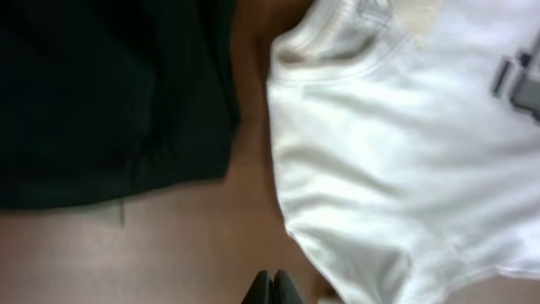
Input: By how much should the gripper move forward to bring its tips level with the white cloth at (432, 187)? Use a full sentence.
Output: For the fingertips to be even with the white cloth at (432, 187), the arm must advance 17.2 cm.
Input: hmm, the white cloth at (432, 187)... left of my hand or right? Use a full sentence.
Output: To grasp the white cloth at (432, 187), the jaws have to slide right.
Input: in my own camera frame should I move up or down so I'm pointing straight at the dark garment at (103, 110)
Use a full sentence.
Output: As shown by the wrist cam, the gripper reaches the dark garment at (103, 110) in aim by moving up.
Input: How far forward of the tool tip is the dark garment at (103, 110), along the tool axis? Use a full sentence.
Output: The dark garment at (103, 110) lies ahead of the gripper tips, along the gripper axis, by 7.0 cm.
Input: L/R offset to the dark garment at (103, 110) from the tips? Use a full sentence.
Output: For the fingers to line up with the dark garment at (103, 110), the hand should shift 7.9 cm to the left.
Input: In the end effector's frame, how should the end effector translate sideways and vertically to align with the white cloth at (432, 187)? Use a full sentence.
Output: To center the white cloth at (432, 187) on the tool axis, the gripper moves 13.7 cm to the right and 5.9 cm down.
